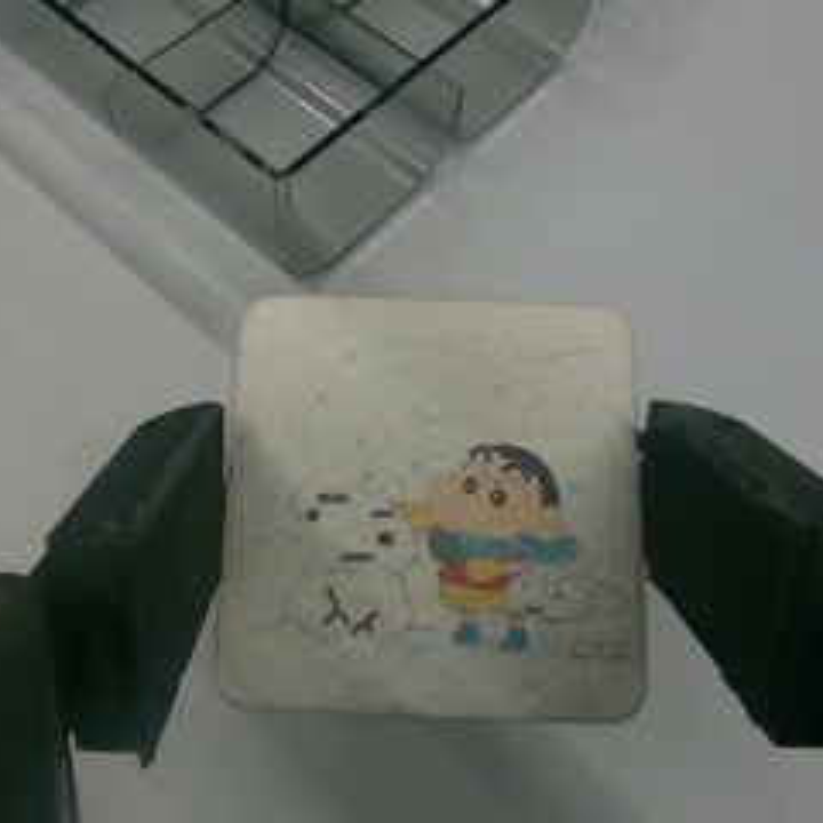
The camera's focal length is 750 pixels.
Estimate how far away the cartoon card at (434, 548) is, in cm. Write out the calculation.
True size: about 5.3 cm
Edges: (429, 715), (442, 304)
Apparent size = sqrt((442 - 429)^2 + (715 - 304)^2) = 411 px
Distance from the camera = focal length * true size / apparent size = 750 * 5.3 / 411 = 9.7 cm
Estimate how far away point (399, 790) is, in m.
0.142
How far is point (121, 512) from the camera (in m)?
0.071
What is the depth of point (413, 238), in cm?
19.4
